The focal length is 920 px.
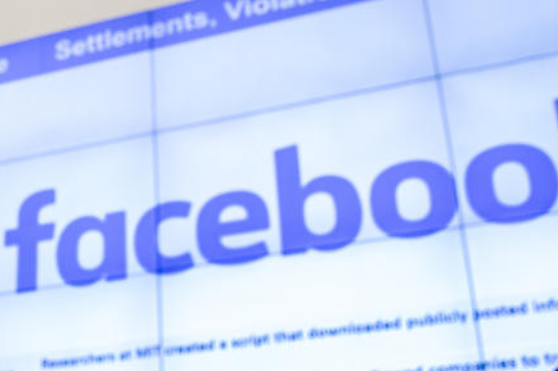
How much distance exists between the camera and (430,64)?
2.96 meters

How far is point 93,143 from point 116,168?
14cm

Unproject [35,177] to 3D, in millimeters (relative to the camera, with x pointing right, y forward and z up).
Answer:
(-857, 3184, 30)

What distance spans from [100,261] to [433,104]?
1162 mm

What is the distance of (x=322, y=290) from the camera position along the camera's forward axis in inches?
109

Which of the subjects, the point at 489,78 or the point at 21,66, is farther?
the point at 21,66

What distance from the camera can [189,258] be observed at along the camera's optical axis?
2.93 meters

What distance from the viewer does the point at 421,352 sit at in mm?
2630

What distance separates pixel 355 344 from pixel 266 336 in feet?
0.87

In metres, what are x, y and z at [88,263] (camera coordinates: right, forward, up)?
(-0.63, 3.01, -0.26)

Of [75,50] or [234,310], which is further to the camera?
[75,50]

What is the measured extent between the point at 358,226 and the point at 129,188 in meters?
0.79

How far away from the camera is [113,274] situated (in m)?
2.96

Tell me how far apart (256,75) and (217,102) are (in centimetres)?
15

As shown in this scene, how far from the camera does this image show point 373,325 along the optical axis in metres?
2.69

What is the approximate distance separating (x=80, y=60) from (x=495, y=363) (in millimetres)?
1791

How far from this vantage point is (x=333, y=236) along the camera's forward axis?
2832mm

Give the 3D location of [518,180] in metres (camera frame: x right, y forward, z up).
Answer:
(0.67, 2.76, 0.01)

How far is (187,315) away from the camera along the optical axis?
2.85 metres

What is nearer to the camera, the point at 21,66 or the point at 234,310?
the point at 234,310

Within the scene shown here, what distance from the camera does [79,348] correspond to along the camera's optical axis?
2.89m
